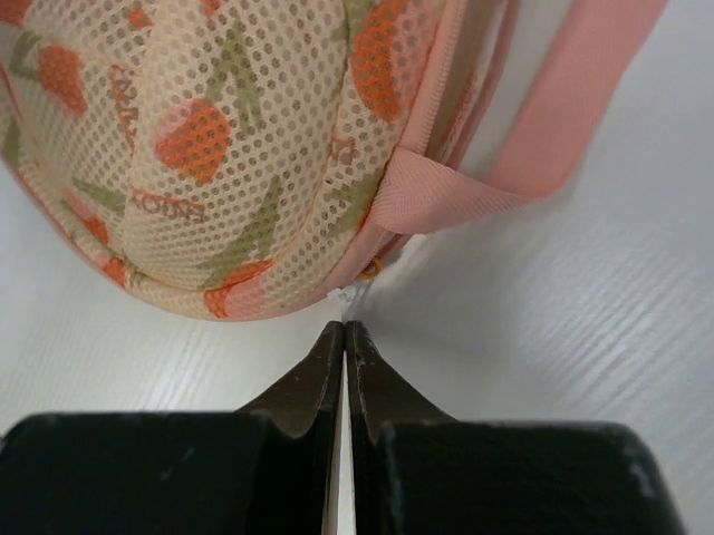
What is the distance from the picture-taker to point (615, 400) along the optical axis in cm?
12.9

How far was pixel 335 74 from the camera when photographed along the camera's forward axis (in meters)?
0.103

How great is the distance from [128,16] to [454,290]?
0.114 metres

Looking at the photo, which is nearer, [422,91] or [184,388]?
[422,91]

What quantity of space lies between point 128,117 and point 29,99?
36mm

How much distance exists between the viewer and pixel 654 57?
4.39 inches

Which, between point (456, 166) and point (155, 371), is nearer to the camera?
point (456, 166)

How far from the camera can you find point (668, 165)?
114mm

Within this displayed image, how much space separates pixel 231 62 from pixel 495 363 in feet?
0.373

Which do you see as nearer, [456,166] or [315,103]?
[315,103]

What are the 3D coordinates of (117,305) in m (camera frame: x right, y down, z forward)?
(-0.103, 0.015, 0.188)

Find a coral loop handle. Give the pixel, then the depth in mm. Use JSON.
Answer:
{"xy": [580, 100], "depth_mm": 114}

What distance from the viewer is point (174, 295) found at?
0.478 feet

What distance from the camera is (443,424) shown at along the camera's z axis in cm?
3.4

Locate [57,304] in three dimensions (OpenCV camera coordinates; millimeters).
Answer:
(-139, 16, 200)

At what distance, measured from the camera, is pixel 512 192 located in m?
0.123

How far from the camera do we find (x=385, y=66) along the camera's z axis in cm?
10.0

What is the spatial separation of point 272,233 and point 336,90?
42 millimetres
